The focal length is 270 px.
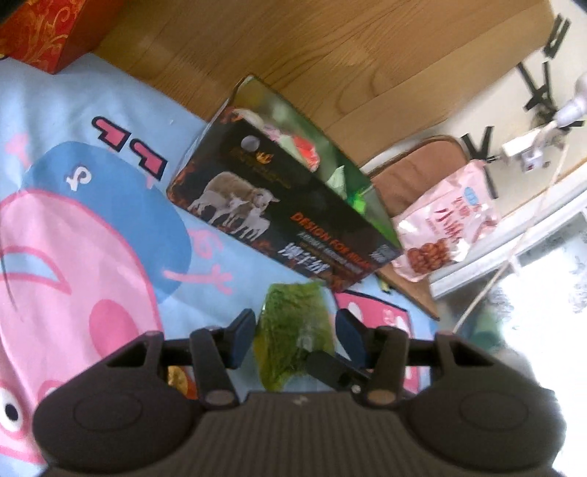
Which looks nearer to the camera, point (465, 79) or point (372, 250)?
point (372, 250)

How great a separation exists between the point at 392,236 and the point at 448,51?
0.25 m

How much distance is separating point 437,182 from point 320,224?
1.032 ft

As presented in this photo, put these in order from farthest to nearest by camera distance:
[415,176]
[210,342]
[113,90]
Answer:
[415,176]
[113,90]
[210,342]

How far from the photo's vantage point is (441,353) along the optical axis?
7.5cm

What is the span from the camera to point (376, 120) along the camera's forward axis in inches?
13.25

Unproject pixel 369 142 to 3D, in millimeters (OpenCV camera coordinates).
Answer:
(102, -163, 373)

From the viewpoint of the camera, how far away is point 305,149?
0.894 feet

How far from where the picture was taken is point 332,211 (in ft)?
0.65

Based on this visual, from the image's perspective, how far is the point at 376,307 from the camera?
13.28 inches

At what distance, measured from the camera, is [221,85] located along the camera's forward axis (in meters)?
0.27

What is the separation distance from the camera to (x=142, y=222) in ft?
0.50

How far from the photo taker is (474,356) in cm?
7.2

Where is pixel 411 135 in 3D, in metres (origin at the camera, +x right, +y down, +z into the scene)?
(0.165, -0.174, 0.357)

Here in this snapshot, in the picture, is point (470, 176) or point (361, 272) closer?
point (361, 272)

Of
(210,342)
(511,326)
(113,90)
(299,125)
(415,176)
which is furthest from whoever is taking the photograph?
(511,326)

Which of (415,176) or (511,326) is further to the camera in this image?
(511,326)

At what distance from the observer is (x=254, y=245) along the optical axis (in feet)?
0.71

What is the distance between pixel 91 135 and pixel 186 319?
0.15 meters

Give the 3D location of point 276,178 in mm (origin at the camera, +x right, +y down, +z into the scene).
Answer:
(-16, -48, 173)

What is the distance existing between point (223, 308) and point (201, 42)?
0.28 metres

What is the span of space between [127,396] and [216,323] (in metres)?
0.11

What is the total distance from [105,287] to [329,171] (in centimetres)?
24.5
